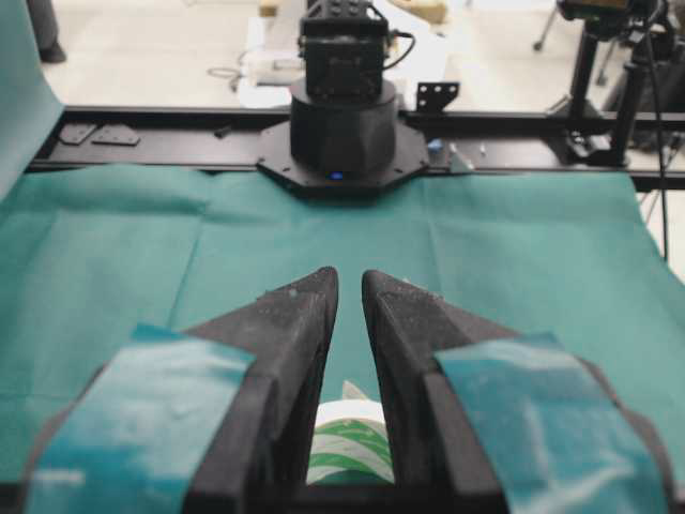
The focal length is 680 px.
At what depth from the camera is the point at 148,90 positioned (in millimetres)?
3175

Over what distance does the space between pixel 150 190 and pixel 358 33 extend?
28.9 centimetres

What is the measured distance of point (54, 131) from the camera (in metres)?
0.926

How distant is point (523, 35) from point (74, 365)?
12.679ft

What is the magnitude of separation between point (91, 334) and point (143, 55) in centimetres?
338.1

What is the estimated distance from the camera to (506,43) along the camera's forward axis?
3.771m

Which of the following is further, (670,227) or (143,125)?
(143,125)

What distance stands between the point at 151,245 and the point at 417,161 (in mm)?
337

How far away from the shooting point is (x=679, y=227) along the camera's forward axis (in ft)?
2.447

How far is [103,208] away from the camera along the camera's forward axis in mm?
754

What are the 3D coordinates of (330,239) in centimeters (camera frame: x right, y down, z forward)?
(0.0, -1.4, 70.7)

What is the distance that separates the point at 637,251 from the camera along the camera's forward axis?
2.293 ft

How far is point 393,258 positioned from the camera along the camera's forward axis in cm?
67.7

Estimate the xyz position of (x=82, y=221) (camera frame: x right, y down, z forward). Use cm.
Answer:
(-26.6, -3.4, 73.1)

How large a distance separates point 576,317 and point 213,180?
44.3cm

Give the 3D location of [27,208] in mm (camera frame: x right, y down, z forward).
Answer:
(-337, -49, 756)

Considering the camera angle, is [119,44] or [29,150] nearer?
[29,150]

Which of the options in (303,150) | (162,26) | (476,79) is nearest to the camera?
(303,150)

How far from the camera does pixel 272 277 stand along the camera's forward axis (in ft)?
2.115

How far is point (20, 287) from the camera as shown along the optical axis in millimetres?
622

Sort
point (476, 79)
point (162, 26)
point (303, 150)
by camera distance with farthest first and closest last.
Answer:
1. point (162, 26)
2. point (476, 79)
3. point (303, 150)

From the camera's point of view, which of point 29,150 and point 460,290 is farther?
point 29,150

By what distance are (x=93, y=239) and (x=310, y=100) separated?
10.86 inches
